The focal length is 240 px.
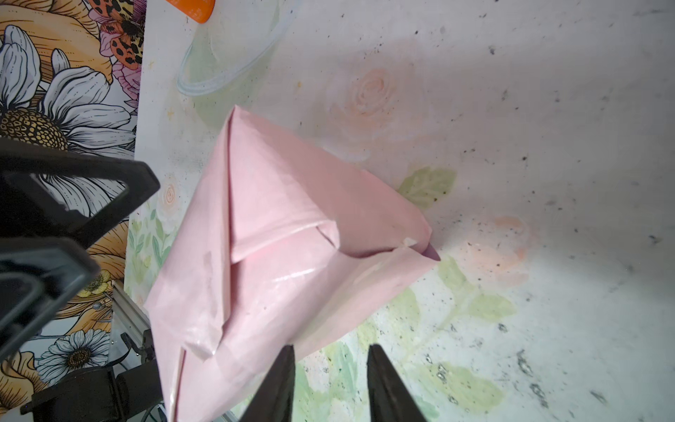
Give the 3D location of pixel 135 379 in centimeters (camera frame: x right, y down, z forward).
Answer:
(-28.2, 21.0, 33.8)

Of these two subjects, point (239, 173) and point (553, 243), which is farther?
point (553, 243)

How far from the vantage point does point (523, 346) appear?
150 mm

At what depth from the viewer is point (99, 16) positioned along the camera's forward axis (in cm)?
46.7

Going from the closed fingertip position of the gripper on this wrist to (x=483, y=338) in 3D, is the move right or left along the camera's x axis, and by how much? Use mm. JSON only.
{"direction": "right", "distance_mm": 106}

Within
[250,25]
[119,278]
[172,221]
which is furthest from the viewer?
[119,278]

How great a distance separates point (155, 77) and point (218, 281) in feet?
1.761

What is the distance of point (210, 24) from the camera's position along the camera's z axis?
34.5 centimetres

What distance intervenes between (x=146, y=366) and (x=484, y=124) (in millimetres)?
516

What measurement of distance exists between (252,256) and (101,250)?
67.0cm

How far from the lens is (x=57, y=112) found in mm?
448

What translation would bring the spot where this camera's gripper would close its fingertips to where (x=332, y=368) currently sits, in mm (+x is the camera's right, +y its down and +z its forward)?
(2, 80, 133)

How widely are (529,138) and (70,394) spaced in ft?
1.735

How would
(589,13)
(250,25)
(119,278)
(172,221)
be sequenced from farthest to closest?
(119,278)
(172,221)
(250,25)
(589,13)

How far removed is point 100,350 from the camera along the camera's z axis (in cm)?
57.4

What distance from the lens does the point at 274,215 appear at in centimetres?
8.3

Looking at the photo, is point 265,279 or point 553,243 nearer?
point 265,279

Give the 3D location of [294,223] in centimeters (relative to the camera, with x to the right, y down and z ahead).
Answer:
(-1.2, 0.0, 7.9)

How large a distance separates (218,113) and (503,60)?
0.330 meters

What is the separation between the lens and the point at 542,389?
145 millimetres

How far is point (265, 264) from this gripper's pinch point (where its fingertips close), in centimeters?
4.4

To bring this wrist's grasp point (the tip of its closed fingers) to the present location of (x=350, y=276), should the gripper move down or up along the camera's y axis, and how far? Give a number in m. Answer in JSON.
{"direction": "up", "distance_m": 0.032}

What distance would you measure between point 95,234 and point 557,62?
0.939 ft

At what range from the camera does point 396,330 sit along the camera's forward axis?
193mm

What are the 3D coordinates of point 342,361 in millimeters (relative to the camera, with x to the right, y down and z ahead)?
(11, 121, 221)

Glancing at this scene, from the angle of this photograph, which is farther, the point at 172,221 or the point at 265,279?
the point at 172,221

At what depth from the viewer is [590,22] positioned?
5.29 inches
